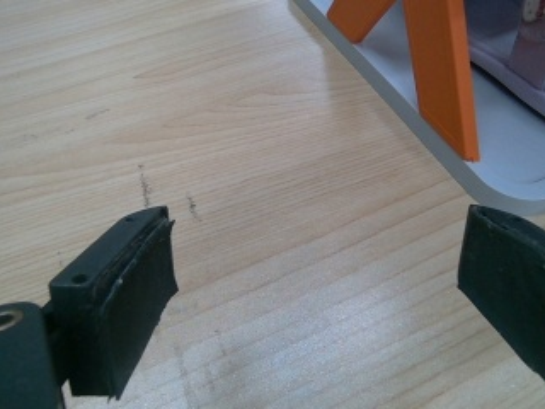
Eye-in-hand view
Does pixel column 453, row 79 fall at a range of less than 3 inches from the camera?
Nope
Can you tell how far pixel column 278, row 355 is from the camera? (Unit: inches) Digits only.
5.5
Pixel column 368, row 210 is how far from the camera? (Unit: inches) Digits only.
6.8
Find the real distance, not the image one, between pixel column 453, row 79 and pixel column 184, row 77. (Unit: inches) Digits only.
6.3
